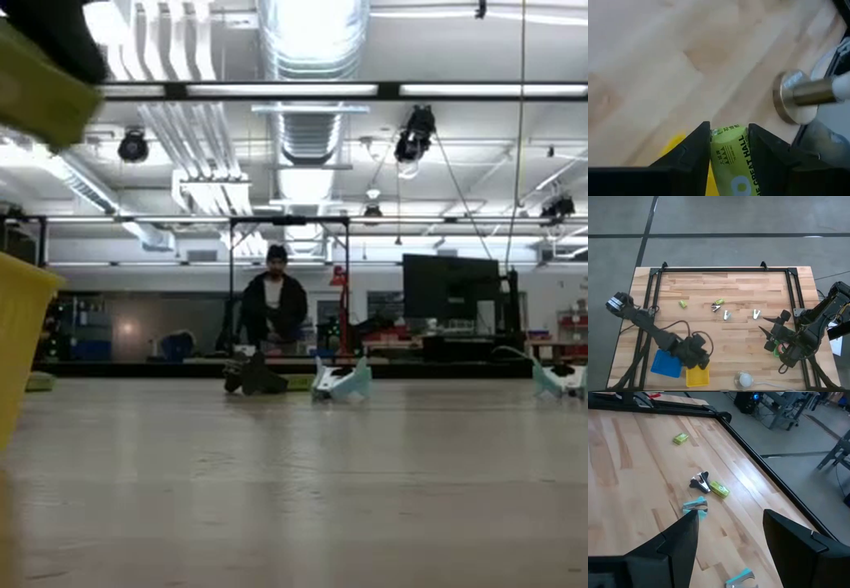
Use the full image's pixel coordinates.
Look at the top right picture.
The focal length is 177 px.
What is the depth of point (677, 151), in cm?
6.9
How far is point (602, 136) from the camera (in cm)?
17.6
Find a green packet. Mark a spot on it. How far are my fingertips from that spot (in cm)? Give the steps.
Where the fingertips would meet: at (729, 130), depth ≈ 11.0 cm
Green packet: at (728, 153), depth ≈ 9.1 cm
Ahead = object depth - fingertip depth = 9.1 - 11.0 = -1.9 cm
Right of the fingertips ≈ -0.3 cm
Down from the fingertips ≈ 0.9 cm
Distance = √(ahead² + right² + down²) = √((-1.9)² + (-0.3)² + 0.9²) = 2.1 cm
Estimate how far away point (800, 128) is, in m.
0.328
